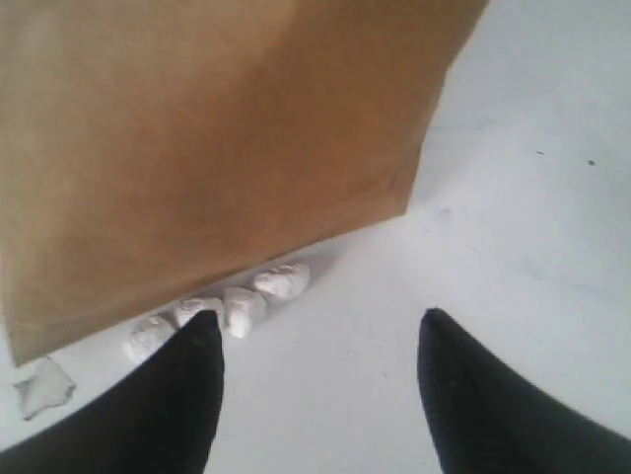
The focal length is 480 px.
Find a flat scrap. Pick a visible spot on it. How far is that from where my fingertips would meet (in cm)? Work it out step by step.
Where the fingertips would meet: at (321, 345), depth ~ 12.0 cm
Flat scrap: at (39, 385), depth ~ 21.2 cm
Forward = object depth - fingertip depth = 21.2 - 12.0 = 9.2 cm
Right of the fingertips ~ -12.0 cm
Down from the fingertips ~ 4.1 cm
Straight-line distance = sqrt(forward**2 + right**2 + down**2) = sqrt(9.2**2 + (-12.0)**2 + 4.1**2) = 15.7 cm
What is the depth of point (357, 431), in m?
0.232
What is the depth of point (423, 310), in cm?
26.3
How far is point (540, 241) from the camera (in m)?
0.302
